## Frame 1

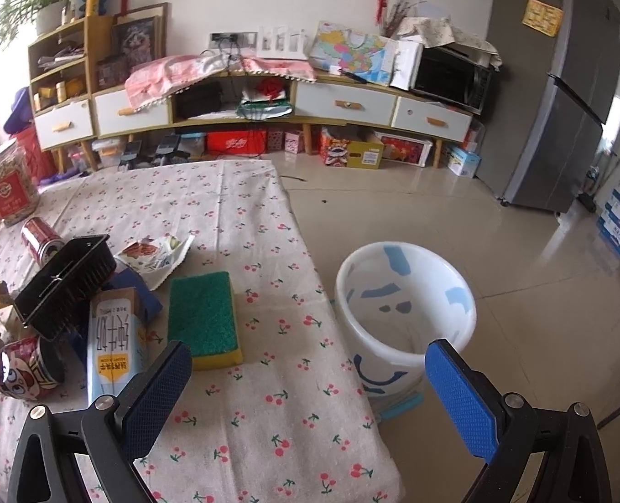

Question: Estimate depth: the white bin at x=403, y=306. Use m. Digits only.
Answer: 0.450

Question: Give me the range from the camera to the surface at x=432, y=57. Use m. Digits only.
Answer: 0.963

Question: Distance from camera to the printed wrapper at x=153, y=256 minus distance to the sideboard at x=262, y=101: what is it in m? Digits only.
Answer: -0.795

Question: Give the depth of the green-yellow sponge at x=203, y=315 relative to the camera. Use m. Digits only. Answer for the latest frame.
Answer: 0.218

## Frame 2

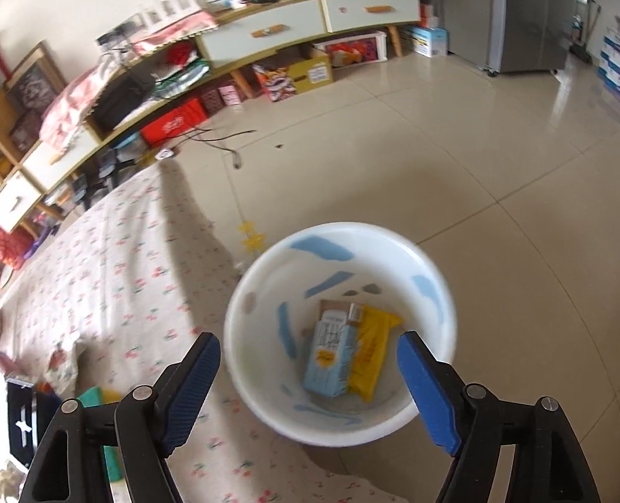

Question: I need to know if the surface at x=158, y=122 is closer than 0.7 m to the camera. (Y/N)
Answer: N

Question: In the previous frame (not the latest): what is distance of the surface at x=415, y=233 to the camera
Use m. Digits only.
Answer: 0.966

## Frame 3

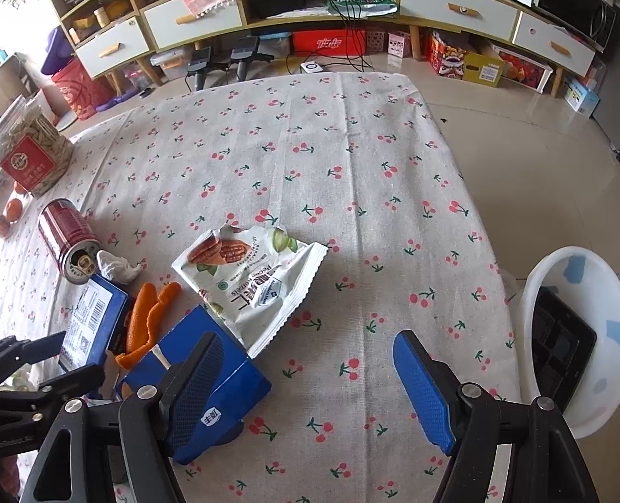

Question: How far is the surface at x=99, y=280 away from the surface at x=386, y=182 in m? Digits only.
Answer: 0.245

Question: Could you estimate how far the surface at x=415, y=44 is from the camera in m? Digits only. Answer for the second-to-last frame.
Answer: 1.069

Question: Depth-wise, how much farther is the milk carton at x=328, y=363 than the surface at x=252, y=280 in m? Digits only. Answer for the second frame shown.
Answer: 0.070

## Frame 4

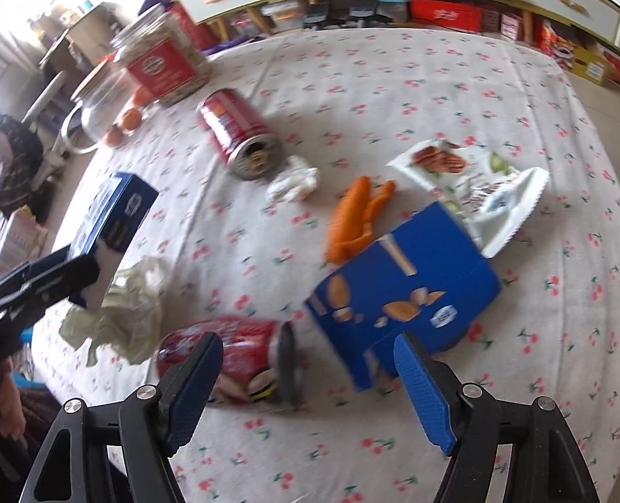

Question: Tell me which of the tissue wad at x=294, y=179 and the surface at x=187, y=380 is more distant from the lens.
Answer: tissue wad at x=294, y=179

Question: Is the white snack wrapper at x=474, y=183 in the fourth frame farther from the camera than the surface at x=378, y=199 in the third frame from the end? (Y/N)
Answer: N

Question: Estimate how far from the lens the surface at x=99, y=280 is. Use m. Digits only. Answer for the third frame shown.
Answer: 0.178

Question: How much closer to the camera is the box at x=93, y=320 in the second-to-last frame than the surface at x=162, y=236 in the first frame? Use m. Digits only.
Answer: 0.165

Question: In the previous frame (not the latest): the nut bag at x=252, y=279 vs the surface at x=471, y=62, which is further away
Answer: surface at x=471, y=62

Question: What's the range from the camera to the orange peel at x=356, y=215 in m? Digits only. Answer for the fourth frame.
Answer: 0.174

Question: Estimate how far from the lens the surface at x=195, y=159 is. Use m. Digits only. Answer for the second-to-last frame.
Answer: 0.250

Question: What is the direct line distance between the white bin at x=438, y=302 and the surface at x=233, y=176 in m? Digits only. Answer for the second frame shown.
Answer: 0.726

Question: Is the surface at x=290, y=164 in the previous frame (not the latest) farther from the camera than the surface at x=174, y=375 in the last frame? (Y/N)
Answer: Y

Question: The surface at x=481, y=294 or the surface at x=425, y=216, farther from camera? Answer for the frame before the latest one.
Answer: surface at x=425, y=216

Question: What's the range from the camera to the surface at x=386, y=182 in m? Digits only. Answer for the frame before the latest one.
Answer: 0.216

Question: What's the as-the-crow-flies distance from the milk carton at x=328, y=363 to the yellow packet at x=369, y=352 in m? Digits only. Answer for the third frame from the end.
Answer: 0.054

